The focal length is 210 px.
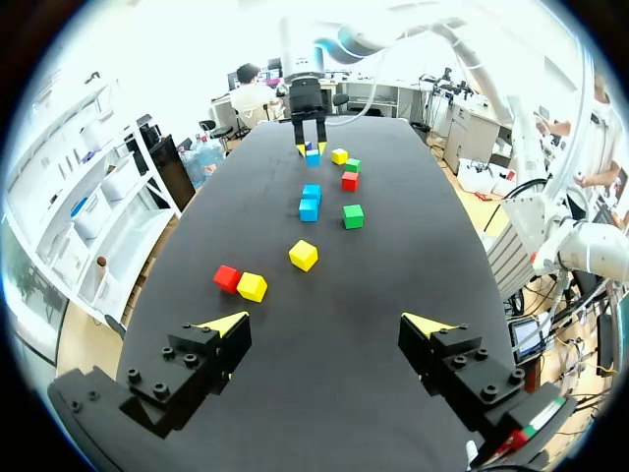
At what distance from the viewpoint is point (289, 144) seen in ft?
2.073

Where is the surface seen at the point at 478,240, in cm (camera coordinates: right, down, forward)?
(31.0, -0.1, 33.2)

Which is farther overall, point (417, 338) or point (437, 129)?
point (437, 129)

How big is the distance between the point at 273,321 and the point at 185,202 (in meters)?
1.974

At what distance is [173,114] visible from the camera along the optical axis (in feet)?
5.333

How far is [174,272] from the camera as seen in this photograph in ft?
1.053

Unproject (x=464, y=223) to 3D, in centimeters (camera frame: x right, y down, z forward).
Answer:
(29.6, -3.6, 36.4)

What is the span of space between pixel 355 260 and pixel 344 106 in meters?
2.714

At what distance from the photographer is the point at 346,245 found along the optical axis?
0.346m

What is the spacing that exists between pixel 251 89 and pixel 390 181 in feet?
6.679

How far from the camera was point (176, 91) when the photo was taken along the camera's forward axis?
1.530 meters

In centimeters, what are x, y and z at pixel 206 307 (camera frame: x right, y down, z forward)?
(-18.5, 10.5, 27.8)

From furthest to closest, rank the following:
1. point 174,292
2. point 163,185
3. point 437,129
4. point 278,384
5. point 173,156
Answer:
point 437,129, point 173,156, point 163,185, point 174,292, point 278,384

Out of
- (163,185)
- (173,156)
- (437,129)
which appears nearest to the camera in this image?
(163,185)

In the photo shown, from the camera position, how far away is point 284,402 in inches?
7.51

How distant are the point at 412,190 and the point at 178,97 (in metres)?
2.829

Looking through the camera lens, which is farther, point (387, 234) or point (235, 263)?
point (387, 234)

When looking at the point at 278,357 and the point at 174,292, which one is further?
the point at 174,292

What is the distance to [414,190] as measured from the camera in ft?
1.437

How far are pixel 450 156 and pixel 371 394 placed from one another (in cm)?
240.4

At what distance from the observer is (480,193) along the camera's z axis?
1.635 m

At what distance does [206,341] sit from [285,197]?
0.402 m

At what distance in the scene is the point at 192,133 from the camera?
2019 millimetres
